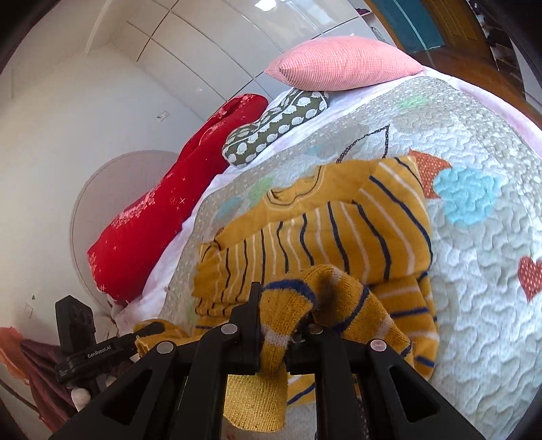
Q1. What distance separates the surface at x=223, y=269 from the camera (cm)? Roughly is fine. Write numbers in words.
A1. Thirty-four centimetres.

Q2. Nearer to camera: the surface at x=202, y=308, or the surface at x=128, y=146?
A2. The surface at x=202, y=308.

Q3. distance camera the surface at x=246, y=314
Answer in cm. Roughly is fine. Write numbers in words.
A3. Nine centimetres.

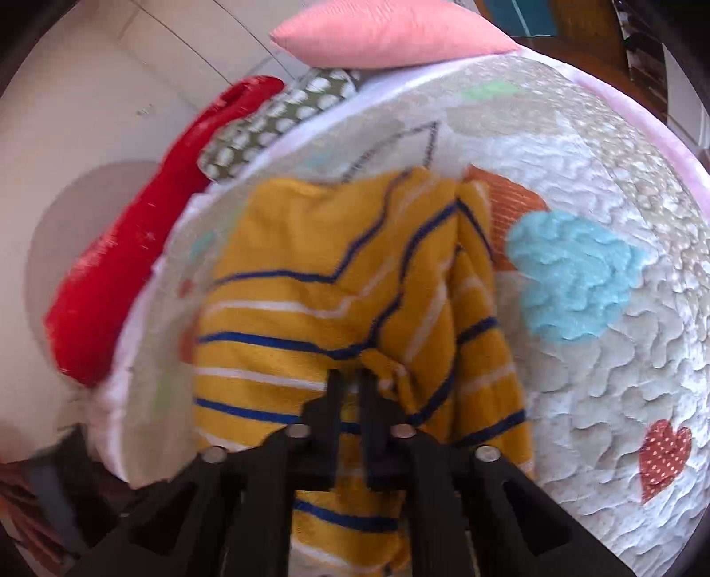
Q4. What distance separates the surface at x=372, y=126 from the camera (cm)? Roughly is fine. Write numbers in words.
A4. Thirty centimetres.

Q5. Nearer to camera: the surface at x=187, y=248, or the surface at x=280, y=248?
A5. The surface at x=280, y=248.

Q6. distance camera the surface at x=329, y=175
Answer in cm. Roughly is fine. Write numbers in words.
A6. Twenty-nine centimetres.

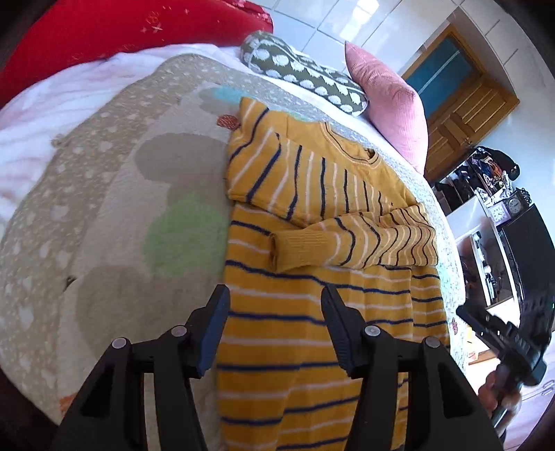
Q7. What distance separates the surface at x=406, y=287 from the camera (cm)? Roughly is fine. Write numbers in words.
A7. Twenty-four centimetres.

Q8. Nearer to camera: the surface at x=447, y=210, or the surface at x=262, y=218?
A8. The surface at x=262, y=218.

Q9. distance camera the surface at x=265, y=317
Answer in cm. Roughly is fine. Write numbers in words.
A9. Fifteen centimetres.

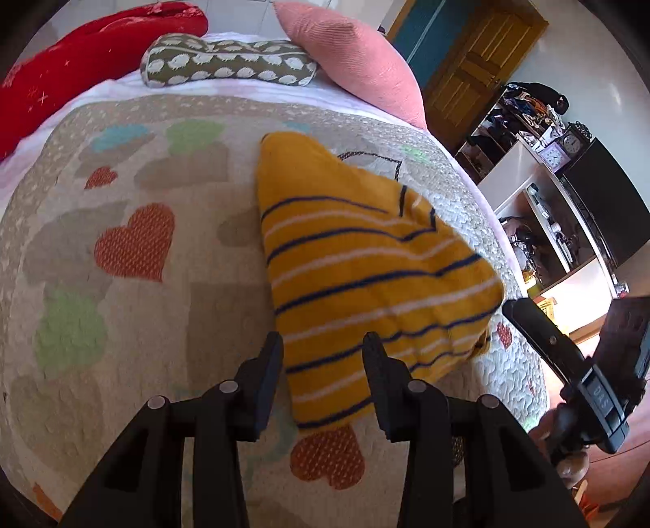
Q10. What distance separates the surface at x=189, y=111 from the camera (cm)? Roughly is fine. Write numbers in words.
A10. Thirty centimetres.

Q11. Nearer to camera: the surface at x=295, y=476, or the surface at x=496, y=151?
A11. The surface at x=295, y=476.

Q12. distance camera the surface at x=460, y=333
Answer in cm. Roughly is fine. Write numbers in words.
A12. Nineteen centimetres.

